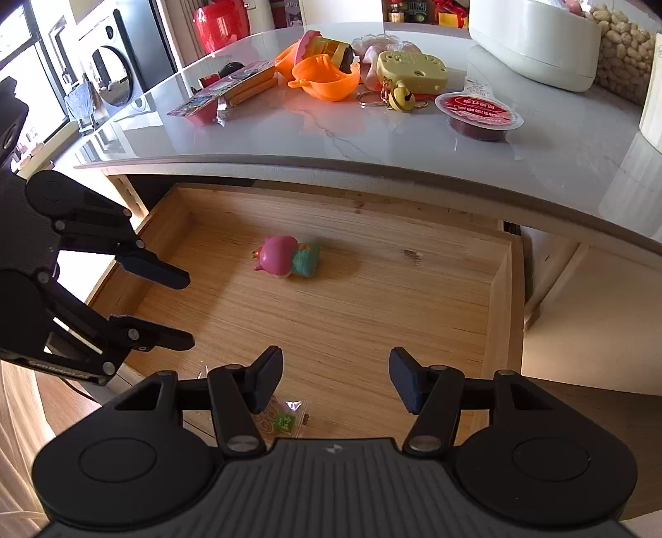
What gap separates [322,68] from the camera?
0.729 ft

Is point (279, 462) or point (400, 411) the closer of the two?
point (279, 462)

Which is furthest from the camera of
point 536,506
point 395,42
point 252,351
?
point 252,351

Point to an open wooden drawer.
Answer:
(501, 290)

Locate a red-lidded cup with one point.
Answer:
[480, 114]

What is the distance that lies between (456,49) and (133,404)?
0.546m

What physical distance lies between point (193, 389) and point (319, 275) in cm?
28.6

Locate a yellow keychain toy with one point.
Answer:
[412, 73]

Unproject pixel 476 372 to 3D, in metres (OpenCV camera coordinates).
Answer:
(0.139, 0.088, 0.279)

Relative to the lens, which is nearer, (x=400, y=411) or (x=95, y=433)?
(x=95, y=433)

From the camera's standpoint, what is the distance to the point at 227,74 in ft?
0.930

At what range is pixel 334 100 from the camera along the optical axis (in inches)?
9.25

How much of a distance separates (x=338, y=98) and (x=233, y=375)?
0.774 ft

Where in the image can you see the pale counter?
(372, 141)

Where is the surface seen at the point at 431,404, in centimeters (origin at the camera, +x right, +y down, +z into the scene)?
(2.5, 3.1, 7.4)

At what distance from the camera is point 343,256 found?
1.231 ft

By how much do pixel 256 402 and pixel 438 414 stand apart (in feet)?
0.185

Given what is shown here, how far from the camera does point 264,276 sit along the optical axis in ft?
1.232

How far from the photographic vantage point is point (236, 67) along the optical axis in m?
0.288

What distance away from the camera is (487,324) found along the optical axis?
0.298 metres

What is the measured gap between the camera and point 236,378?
0.308 ft
